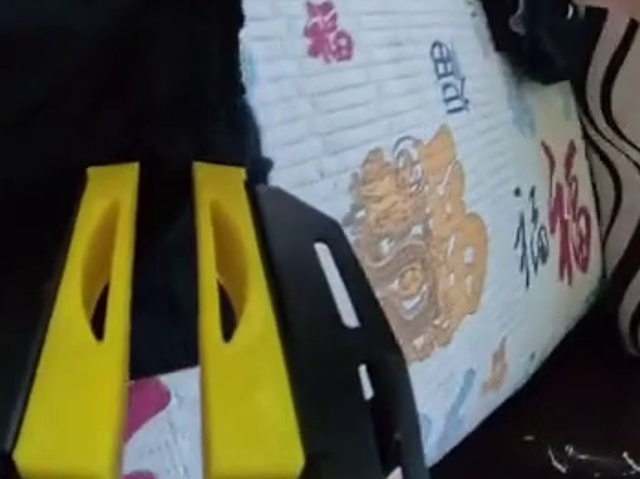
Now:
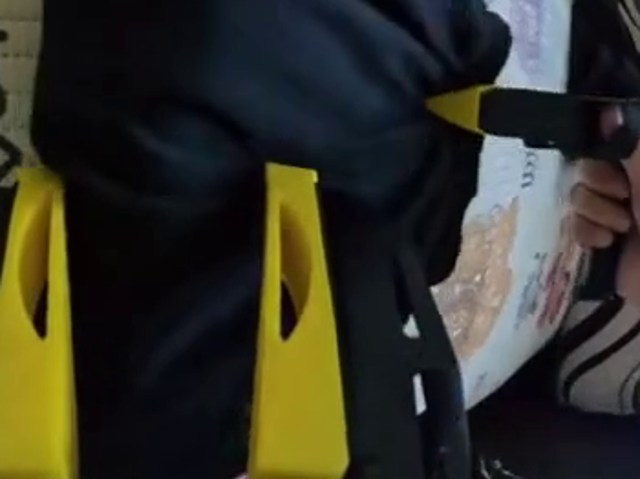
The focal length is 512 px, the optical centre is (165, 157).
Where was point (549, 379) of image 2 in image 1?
[611, 333]
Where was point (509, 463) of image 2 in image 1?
[586, 445]
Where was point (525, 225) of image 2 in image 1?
[478, 159]
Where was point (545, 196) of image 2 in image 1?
[499, 118]
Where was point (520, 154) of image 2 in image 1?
[426, 68]
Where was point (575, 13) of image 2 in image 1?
out of view
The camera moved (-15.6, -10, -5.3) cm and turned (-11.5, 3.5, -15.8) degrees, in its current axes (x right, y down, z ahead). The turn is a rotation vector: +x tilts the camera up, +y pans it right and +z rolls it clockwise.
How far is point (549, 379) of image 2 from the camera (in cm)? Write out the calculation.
Match in image 1: (611, 333)
Lens distortion: too large to triangulate
Depth ≈ 81.2 cm
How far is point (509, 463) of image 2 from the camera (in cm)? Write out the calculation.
Match in image 1: (586, 445)
Lens distortion: too large to triangulate
Depth ≈ 65.2 cm
